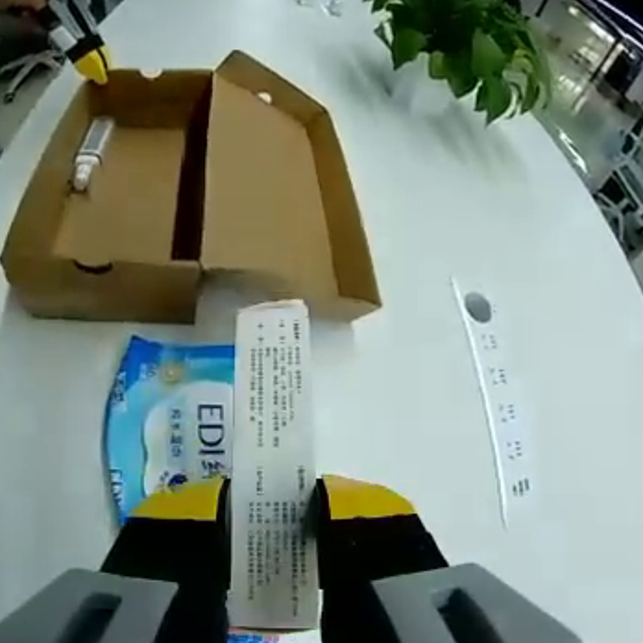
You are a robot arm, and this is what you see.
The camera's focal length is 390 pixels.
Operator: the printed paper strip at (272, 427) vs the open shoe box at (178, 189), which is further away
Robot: The open shoe box
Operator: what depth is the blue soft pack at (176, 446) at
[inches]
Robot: Roughly 10 in
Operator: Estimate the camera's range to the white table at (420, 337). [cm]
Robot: Roughly 38 cm
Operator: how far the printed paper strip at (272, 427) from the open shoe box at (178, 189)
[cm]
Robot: Roughly 35 cm
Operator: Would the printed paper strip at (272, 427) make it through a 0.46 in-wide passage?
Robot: No
